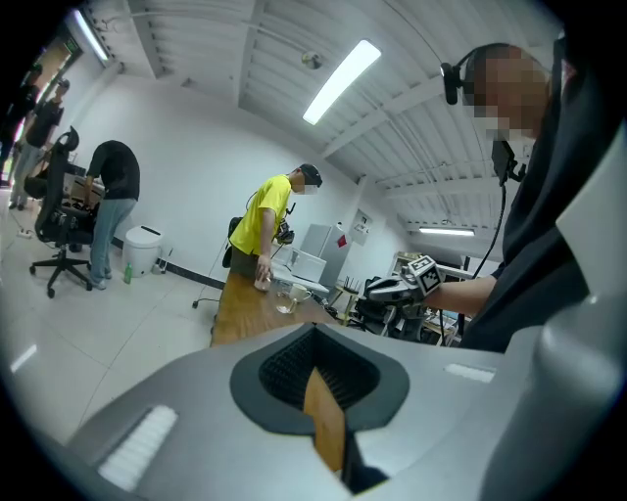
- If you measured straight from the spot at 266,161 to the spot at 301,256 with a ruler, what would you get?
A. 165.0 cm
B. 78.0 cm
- A.
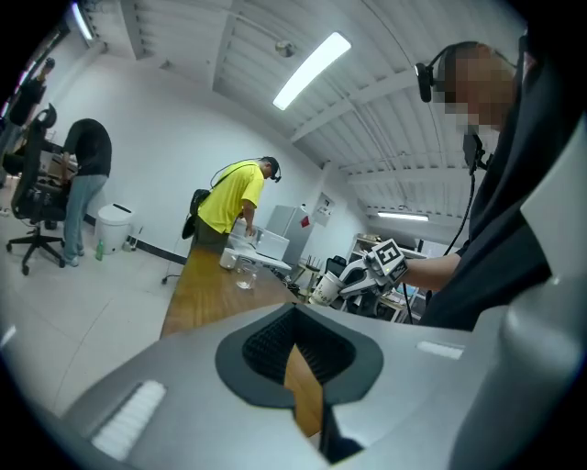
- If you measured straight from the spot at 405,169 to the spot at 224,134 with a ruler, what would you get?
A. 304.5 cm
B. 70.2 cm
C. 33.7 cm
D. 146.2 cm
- A.
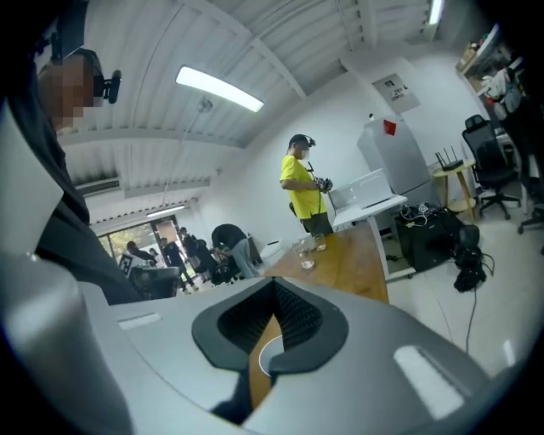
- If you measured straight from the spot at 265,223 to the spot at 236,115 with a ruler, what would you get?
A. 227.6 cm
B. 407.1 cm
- A.
